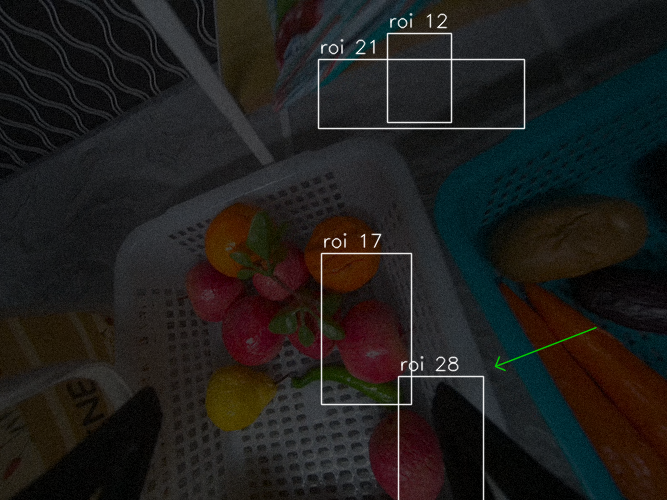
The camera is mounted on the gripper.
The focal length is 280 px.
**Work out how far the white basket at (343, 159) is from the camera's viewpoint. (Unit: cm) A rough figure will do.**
21 centimetres.

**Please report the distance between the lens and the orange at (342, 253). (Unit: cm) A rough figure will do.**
24 centimetres.

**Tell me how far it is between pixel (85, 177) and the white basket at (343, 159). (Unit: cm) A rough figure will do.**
46 centimetres.

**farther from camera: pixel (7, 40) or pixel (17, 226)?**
Pixel (17, 226).

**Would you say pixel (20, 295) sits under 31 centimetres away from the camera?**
No.

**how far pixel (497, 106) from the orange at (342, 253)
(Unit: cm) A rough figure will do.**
22 centimetres.

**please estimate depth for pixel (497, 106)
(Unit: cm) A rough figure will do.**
31 centimetres.

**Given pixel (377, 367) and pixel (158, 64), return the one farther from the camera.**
Pixel (158, 64).

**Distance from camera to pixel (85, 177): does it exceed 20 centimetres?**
Yes.

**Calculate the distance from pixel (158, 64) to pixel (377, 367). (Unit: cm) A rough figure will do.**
51 centimetres.

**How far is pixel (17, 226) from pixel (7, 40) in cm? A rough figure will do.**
28 centimetres.

